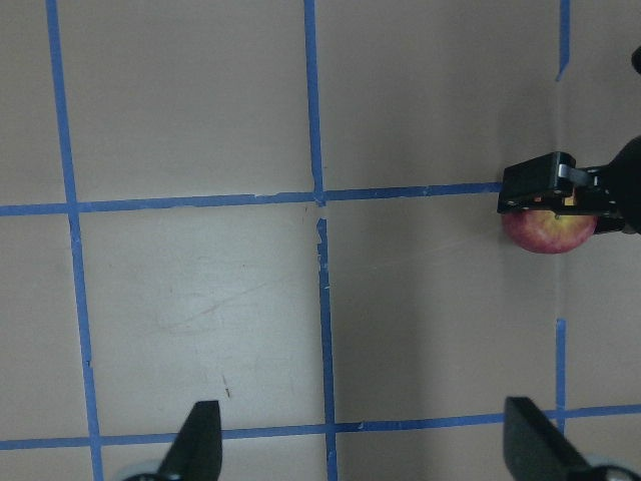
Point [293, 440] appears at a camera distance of 48.0 cm.
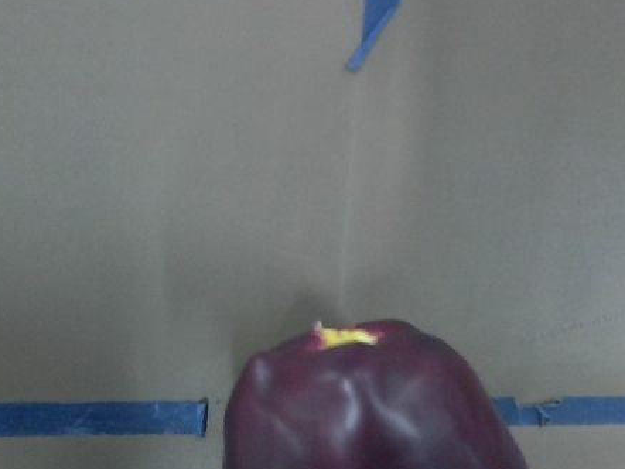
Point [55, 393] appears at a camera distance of 18.0 cm.
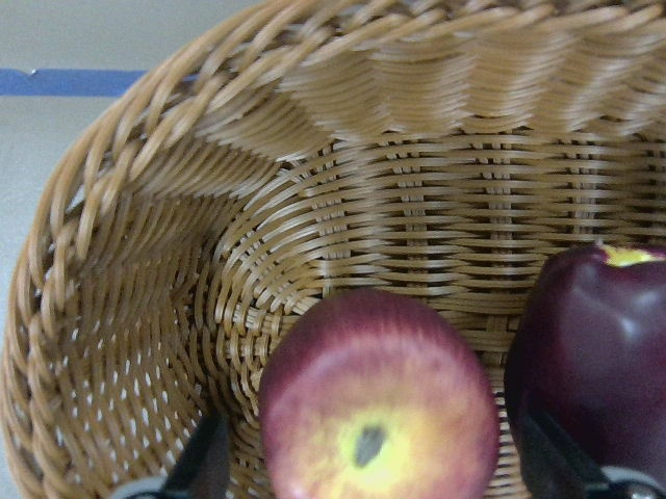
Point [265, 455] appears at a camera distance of 13.7 cm.
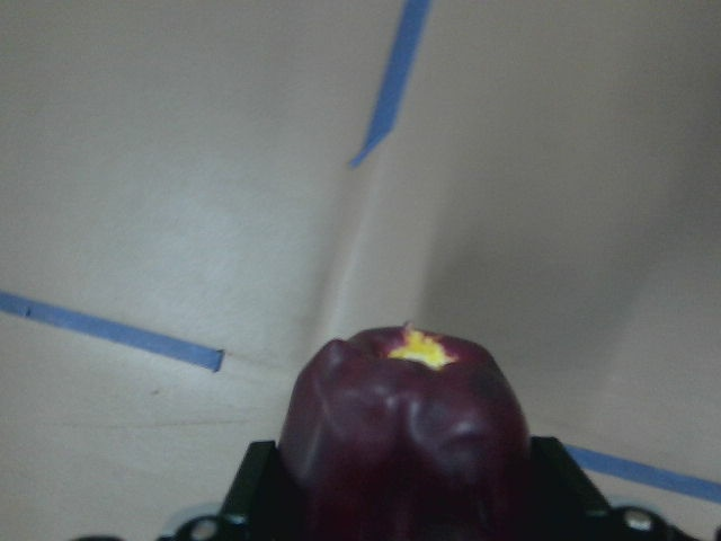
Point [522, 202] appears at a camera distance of 21.3 cm.
